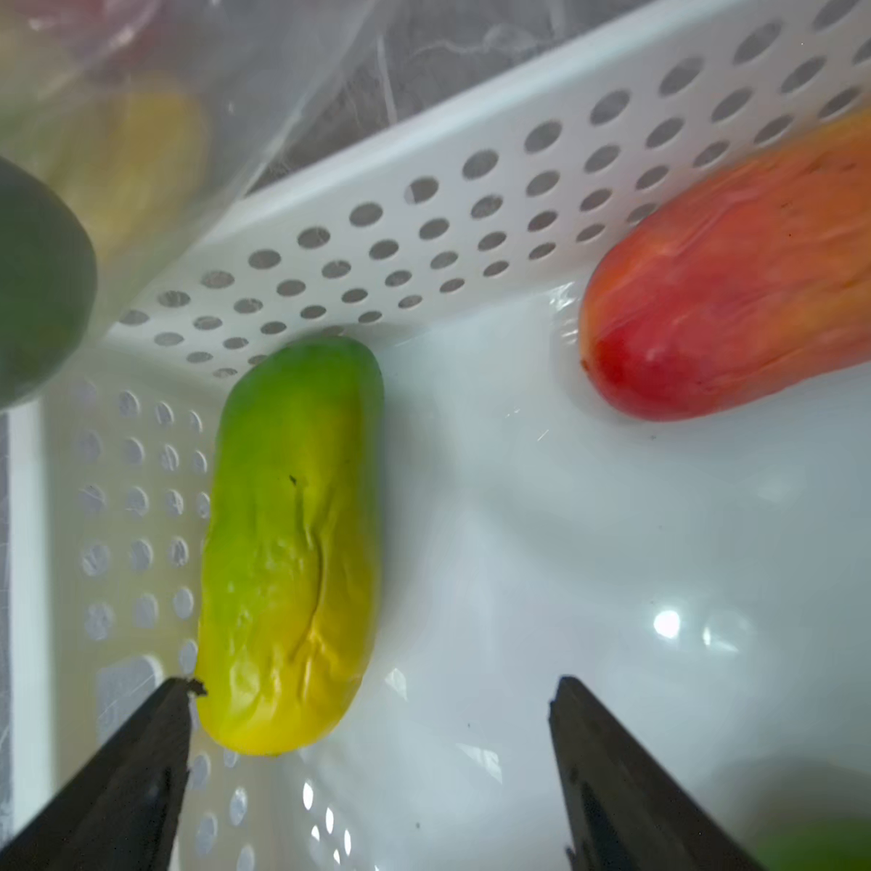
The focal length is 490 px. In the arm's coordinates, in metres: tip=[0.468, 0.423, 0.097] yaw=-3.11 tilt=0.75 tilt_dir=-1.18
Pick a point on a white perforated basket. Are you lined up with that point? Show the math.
White perforated basket: at (800, 570)
Where the gripper would land, going straight down: (444, 640)
Offset right in the picture ≈ 0.103 m
Offset up in the picture ≈ 0.024 m
Picture right, in the arm's axes = (cos(yaw), sin(yaw)) = (cos(-3.11), sin(-3.11)) = (-1.000, -0.032)
Picture up, in the arm's axes = (-sin(yaw), cos(yaw)) = (0.032, -1.000)
Move = offset right * picture right + offset up * picture up = 0.103 * (-1.000, -0.032) + 0.024 * (0.032, -1.000) = (-0.102, -0.027) m
Goal = tip + move = (0.468, 0.423) + (-0.102, -0.027) = (0.366, 0.396) m
Distance to move = sqrt((-0.102)^2 + (-0.027)^2) = 0.106 m
Lined up (within 0.02 m)? 0.106 >= 0.02, so no
